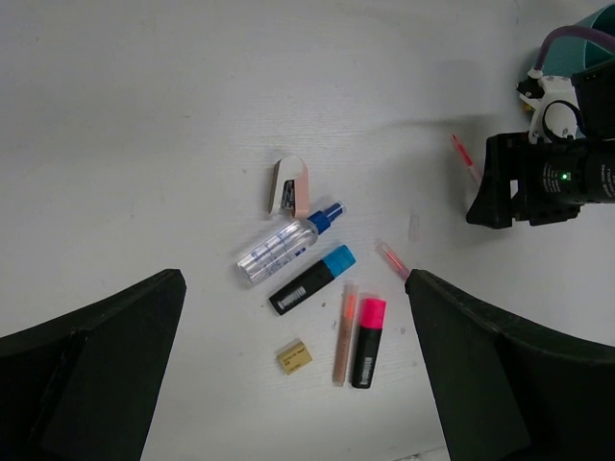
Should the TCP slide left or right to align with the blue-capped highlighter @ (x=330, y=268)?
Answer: Right.
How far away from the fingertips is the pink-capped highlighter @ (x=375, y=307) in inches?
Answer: ~12.0 inches.
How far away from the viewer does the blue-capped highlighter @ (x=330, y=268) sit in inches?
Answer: ~16.4 inches.
